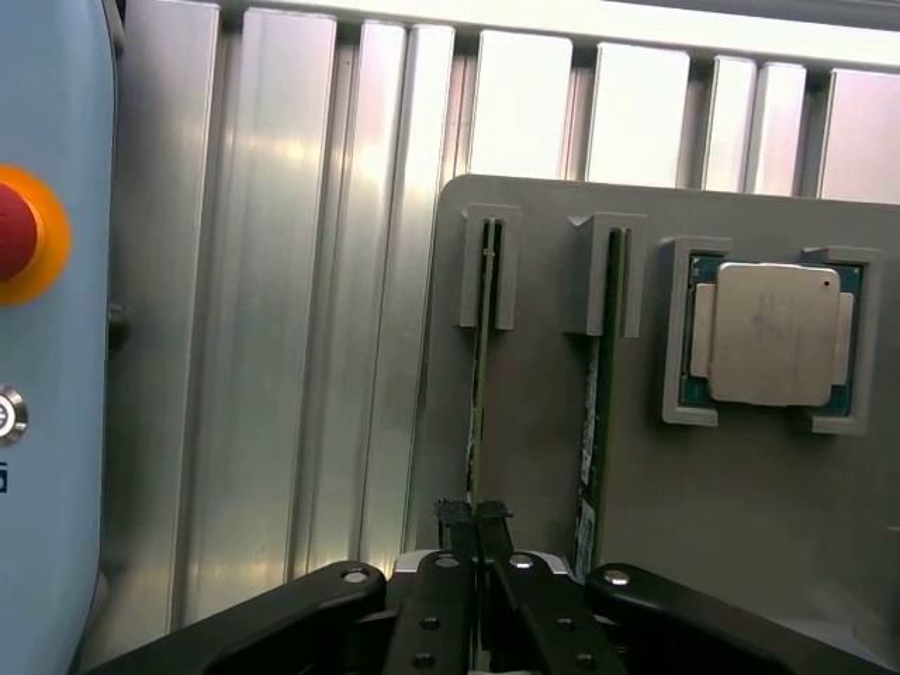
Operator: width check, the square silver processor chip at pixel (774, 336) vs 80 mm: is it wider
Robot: nope
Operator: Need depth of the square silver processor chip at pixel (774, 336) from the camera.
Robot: roughly 169 mm
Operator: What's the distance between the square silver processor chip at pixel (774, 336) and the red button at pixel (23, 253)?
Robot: roughly 212 mm
